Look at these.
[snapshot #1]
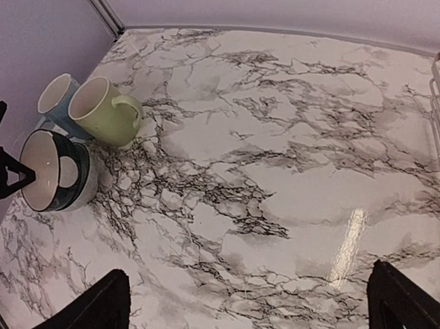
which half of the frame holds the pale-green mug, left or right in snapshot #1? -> left
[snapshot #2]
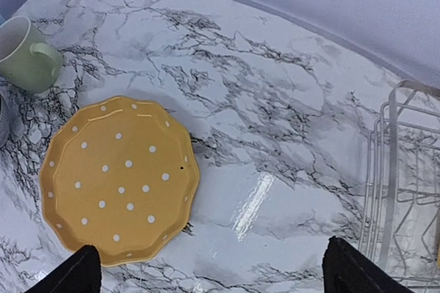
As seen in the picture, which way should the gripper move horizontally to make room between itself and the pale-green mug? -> right
